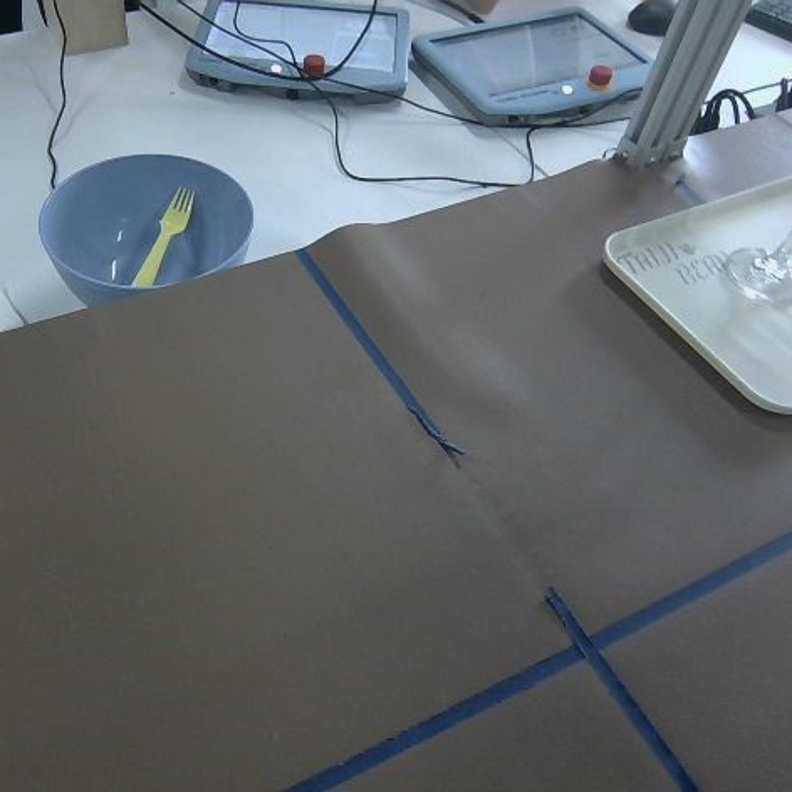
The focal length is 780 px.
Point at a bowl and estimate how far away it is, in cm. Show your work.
Location: (103, 213)
Endpoints: (45, 248), (246, 193)
Size in the image = √((246 − 45)² + (248 − 193)²) = 208 px
Physical size ≈ 19.4 cm
Depth = focal length × physical size / size in the image = 780 × 19.4 / 208 = 72.7 cm
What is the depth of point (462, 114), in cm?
101.5
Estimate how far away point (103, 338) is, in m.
0.608
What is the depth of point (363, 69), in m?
1.026
